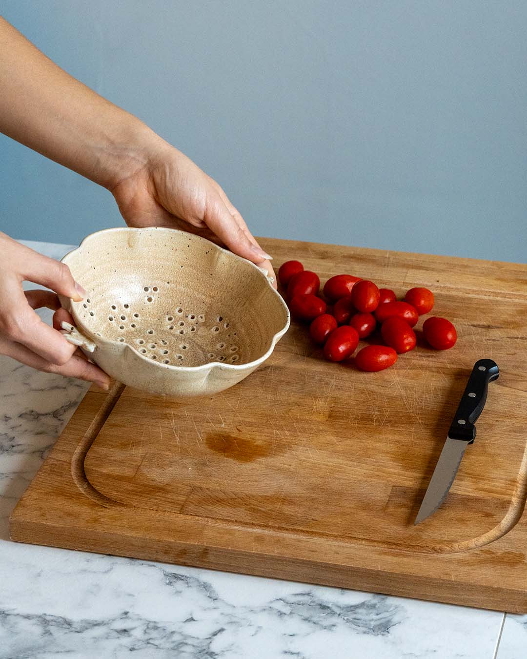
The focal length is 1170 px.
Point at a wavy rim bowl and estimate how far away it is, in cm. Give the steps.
Position in the image: (175, 367)
Edge pixels: (60, 260), (284, 333)
Size in the image = √((284 − 60)² + (333 − 260)²) = 236 px
Real size ≈ 17.4 cm
Distance = focal length × real size / size in the image = 1170 × 17.4 / 236 = 86.3 cm
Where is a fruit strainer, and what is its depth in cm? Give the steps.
Position in the image: (171, 310)
Edge pixels: (62, 261), (278, 340)
Size in the image = √((278 − 62)² + (340 − 261)²) = 230 px
Real size ≈ 19.3 cm
Distance = focal length × real size / size in the image = 1170 × 19.3 / 230 = 98.2 cm
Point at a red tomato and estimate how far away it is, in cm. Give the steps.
Position in the image: (397, 311)
Edge pixels: (375, 310), (417, 315)
Size in the image = √((417 − 375)² + (315 − 310)²) = 42 px
Real size ≈ 3.7 cm
Distance = focal length × real size / size in the image = 1170 × 3.7 / 42 = 103.1 cm
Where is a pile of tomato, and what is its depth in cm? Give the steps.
Position in the image: (361, 316)
Edge pixels: (284, 294), (455, 342)
Size in the image = √((455 − 284)² + (342 − 294)²) = 178 px
Real size ≈ 15.6 cm
Distance = focal length × real size / size in the image = 1170 × 15.6 / 178 = 102.5 cm
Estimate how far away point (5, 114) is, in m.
0.996
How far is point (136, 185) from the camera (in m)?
1.038
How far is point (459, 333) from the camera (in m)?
1.036
